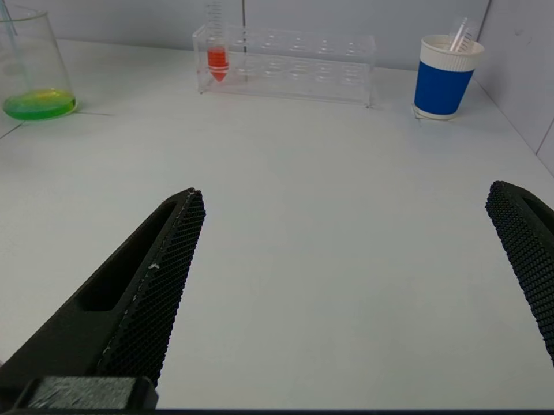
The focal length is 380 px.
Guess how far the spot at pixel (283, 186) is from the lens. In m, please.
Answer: The spot at pixel (283, 186) sits about 0.361 meters away.
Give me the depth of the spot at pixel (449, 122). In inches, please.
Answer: 18.9 inches.
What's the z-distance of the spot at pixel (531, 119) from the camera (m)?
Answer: I'd say 0.435 meters.
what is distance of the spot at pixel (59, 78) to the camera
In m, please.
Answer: Depth: 0.456 meters.
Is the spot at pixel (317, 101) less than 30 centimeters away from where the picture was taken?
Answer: No
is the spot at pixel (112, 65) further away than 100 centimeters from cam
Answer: No
